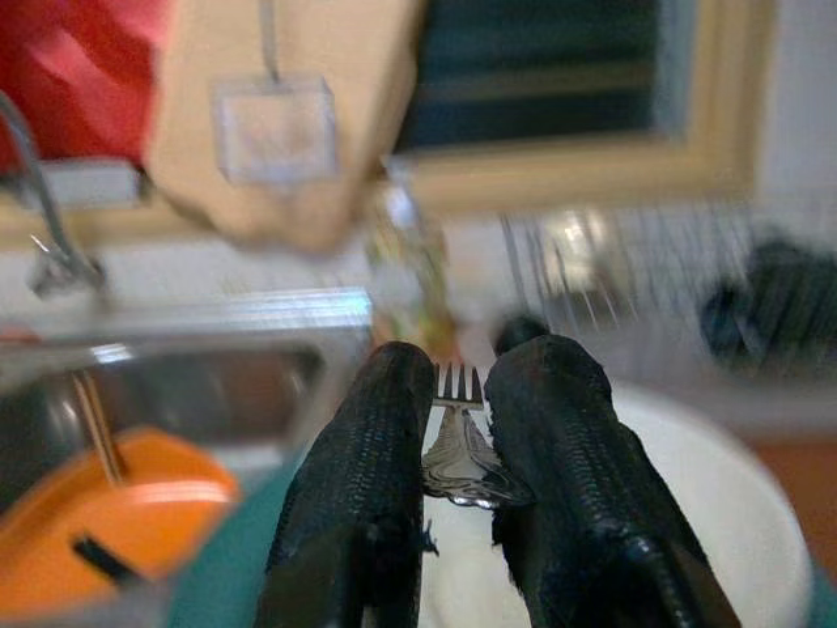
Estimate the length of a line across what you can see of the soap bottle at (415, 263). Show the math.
True size: about 7.6 cm
Endpoints: (371, 266), (445, 262)
Size in the image = sqrt((445 - 371)^2 + (266 - 262)^2) = 74 px
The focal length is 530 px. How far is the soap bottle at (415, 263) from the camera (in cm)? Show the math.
Depth = focal length * true size / size in the image = 530 * 7.6 / 74 = 54.4 cm
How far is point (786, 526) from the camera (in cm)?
15.3
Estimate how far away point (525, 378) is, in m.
0.08
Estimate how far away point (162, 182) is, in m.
0.64
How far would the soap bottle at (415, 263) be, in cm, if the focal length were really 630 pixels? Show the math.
Depth = focal length * true size / size in the image = 630 * 7.6 / 74 = 64.7 cm
